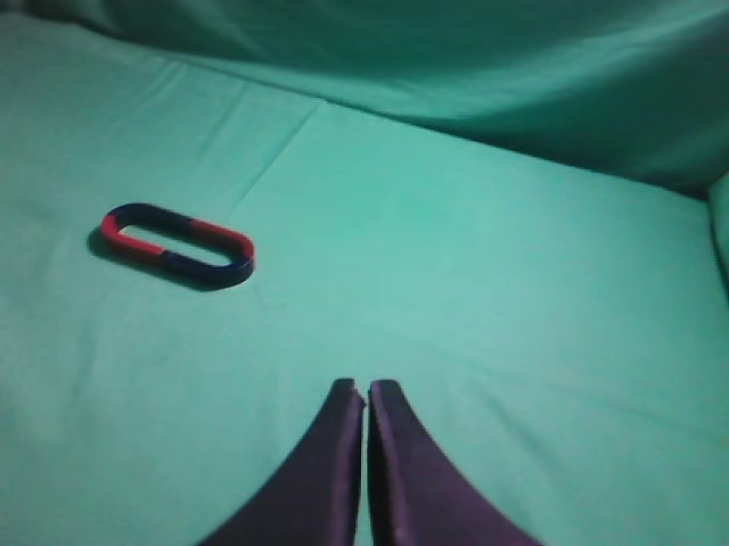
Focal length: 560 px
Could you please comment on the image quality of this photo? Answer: The image is rather soft and dim, with little fine detail.
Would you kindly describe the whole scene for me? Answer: A green cloth covers the surface and rises in folds at the back. Towards the left, red and dark blue U-shaped pieces meet end to end to form a long oval loop. The dark fingers of a gripper reach in from the bottom edge, and the rest of the cloth looks empty.
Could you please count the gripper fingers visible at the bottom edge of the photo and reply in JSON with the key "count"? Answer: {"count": 2}
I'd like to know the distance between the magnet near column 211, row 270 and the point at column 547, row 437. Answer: 33.5 centimetres
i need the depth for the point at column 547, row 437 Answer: 46.9 centimetres
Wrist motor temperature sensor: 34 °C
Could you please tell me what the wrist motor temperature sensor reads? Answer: It reads 34 °C.
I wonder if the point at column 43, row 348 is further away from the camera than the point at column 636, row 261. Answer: no
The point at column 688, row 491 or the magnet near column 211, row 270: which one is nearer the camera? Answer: the point at column 688, row 491
